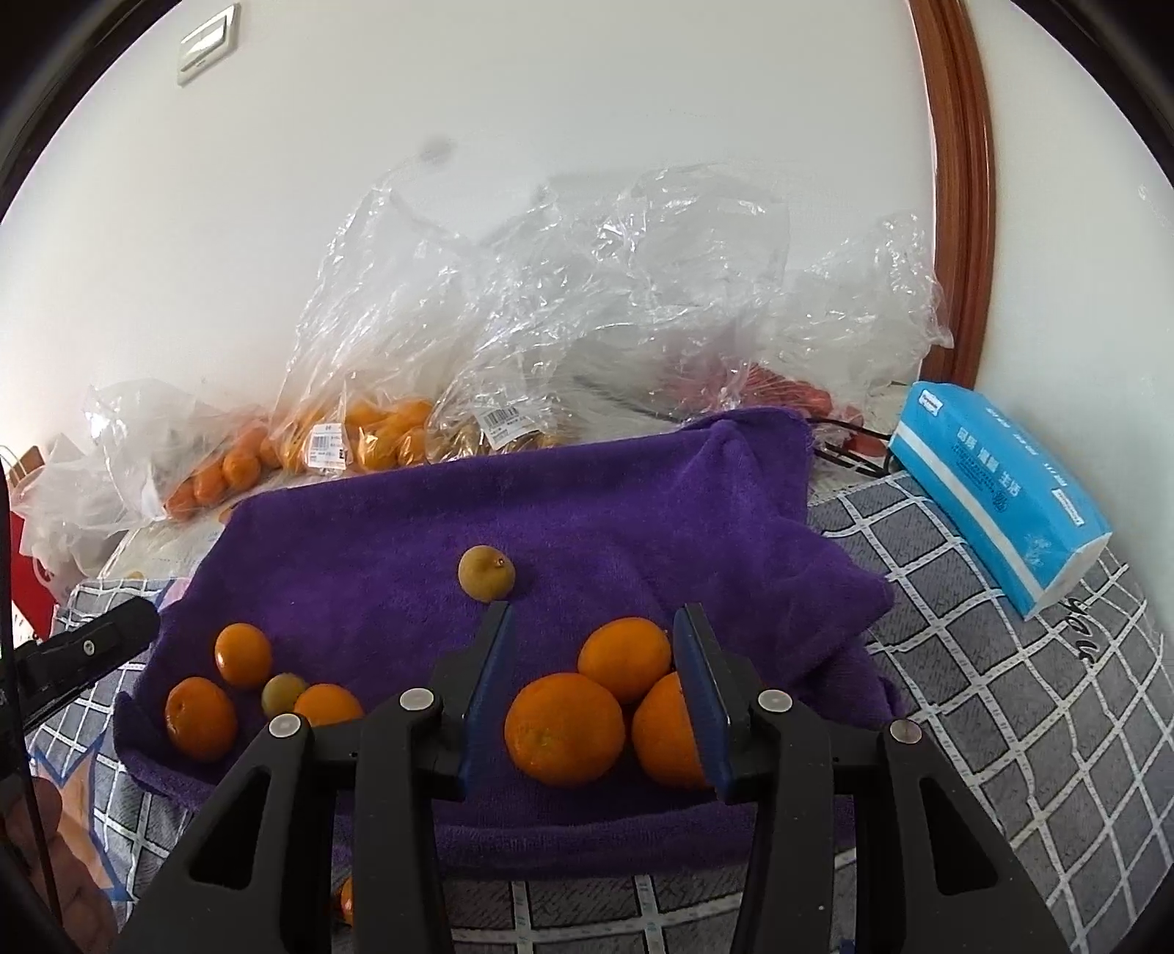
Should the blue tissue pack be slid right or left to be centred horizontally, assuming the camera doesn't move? Left
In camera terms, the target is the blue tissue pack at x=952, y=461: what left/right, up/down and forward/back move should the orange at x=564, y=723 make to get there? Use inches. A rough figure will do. Right: 9 inches / up: 4 inches / forward: 3 inches
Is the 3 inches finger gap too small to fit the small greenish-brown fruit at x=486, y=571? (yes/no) No
